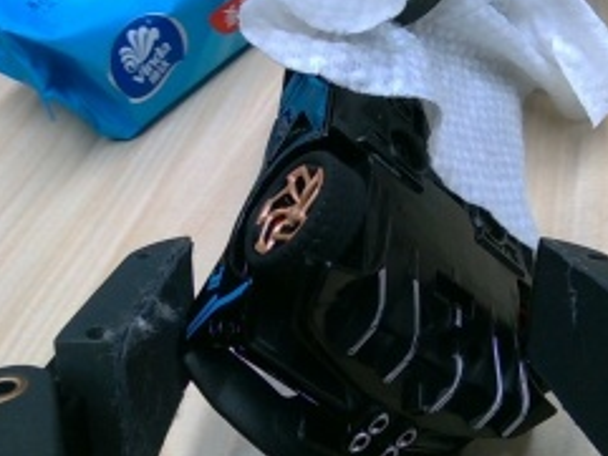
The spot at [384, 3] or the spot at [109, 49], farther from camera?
The spot at [109, 49]
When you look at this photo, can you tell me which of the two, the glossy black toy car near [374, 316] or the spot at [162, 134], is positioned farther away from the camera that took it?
The spot at [162, 134]
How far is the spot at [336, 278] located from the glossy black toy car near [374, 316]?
Roughly 0.8 centimeters
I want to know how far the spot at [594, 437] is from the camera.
Roughly 7.4 centimeters
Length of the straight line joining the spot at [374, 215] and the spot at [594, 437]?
Roughly 4.3 centimeters
